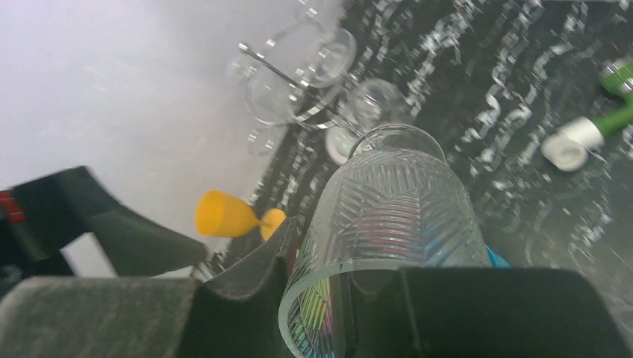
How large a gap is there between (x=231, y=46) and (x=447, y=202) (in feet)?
2.12

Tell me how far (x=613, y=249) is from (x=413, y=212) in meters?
0.42

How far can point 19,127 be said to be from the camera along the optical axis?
18.97 inches

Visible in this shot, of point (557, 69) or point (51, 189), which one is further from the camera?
point (557, 69)

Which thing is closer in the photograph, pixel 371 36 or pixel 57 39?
pixel 57 39

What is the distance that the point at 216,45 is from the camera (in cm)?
63.0

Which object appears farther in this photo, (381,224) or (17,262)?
(17,262)

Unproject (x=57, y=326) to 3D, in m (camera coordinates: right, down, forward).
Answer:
(-0.025, 0.014, 0.031)

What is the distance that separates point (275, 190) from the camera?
718 mm

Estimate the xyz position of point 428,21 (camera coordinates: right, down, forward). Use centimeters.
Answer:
(20.5, -29.9, 59.5)

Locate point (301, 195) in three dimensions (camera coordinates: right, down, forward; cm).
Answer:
(-3.1, 2.6, 66.9)

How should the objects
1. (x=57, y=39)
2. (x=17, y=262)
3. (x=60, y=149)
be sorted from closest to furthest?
(x=17, y=262) < (x=57, y=39) < (x=60, y=149)

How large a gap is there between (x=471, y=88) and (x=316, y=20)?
1.389ft

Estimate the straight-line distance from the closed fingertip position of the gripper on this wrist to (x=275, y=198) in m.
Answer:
0.57

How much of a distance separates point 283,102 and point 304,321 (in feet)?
1.54

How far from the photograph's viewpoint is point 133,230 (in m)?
0.24

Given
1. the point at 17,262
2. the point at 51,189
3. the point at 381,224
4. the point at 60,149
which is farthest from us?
the point at 60,149

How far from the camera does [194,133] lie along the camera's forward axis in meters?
0.67

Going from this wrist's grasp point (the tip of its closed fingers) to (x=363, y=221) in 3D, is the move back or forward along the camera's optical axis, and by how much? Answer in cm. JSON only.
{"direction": "back", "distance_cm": 4.9}

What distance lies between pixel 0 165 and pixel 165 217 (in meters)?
0.28

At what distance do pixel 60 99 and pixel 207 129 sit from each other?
252mm

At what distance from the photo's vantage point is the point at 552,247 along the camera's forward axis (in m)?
0.40

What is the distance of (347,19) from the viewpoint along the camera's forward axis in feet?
2.36

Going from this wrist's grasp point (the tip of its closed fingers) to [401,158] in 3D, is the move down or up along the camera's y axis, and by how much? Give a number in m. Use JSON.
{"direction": "up", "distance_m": 0.029}

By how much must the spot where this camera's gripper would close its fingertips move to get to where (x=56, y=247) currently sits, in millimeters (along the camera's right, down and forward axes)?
(-173, 25, 65)

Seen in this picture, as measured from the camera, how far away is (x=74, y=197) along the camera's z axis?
0.23 metres

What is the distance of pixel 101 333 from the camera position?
0.03m
